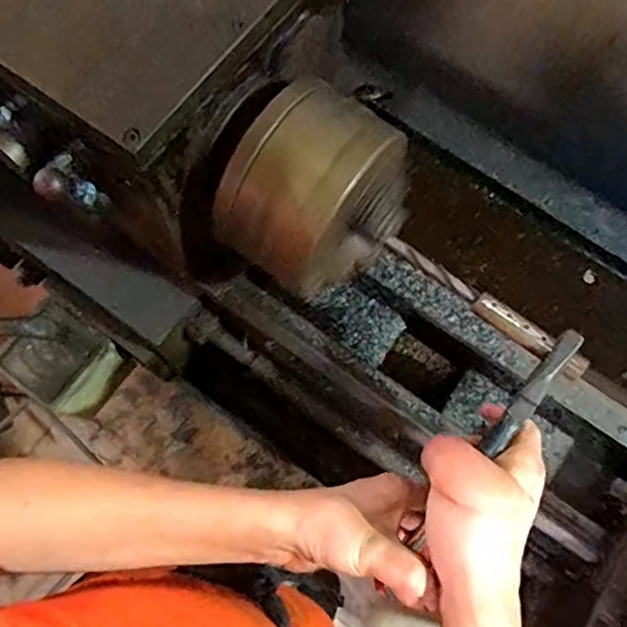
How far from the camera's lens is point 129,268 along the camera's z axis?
0.547 m

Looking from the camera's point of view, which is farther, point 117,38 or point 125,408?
point 125,408

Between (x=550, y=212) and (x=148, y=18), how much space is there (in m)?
0.553

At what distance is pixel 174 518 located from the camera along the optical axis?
0.360 metres

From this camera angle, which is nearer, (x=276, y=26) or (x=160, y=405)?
(x=276, y=26)

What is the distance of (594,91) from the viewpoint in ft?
2.099

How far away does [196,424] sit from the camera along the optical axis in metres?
1.416

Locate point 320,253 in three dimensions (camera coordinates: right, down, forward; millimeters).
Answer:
(5, -37, 369)

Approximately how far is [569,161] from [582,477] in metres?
0.391

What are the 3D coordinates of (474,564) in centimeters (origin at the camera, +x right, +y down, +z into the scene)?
(8.4, 13.1, 31.6)

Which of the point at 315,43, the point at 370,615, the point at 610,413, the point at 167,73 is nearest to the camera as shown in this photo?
the point at 167,73

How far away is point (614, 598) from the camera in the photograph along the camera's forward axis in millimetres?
435

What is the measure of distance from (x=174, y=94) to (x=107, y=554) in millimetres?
269

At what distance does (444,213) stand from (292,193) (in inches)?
17.61

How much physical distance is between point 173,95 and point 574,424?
41.7 centimetres

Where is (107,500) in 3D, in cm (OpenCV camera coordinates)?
(-12.3, 11.1, 35.9)

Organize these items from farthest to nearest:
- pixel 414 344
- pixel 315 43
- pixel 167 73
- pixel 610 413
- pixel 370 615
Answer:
pixel 370 615 > pixel 414 344 > pixel 610 413 > pixel 315 43 > pixel 167 73

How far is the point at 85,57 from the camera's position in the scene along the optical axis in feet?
1.116

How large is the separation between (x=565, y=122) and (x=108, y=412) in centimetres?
112.2

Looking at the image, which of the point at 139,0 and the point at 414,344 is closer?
the point at 139,0

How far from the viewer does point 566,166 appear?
0.730 m

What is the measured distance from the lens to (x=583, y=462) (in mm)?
517

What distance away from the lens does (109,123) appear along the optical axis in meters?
0.324
